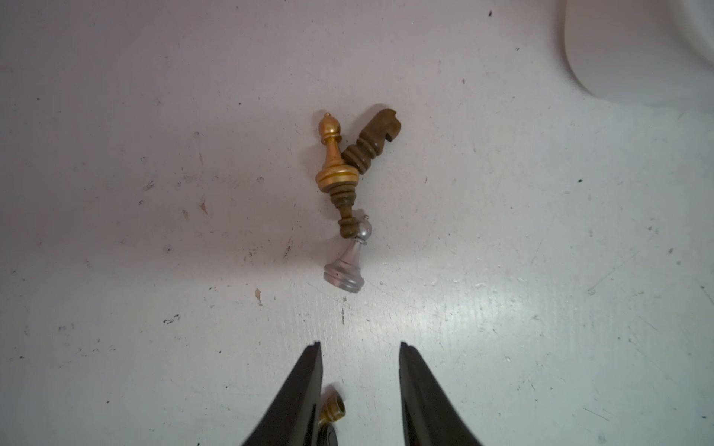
1. Quick one: depth of the spot at pixel x=639, y=102?
14.9 cm, roughly.
2. Tell me the distance from the viewpoint to the spot at pixel x=544, y=262.
It's roughly 15.9 cm from the lens.
3. the spot at pixel x=604, y=126 further than 6 cm from cam
Yes
4. I want the one farther from the camera, the spot at pixel x=69, y=429 or the spot at pixel x=358, y=161.
I'd go with the spot at pixel x=69, y=429.
5. How far does the spot at pixel x=573, y=429 lie from the point of view of this shot?
It's 17.1 cm away.
6. Is the spot at pixel x=557, y=188 less than 30 cm out from the lens?
Yes
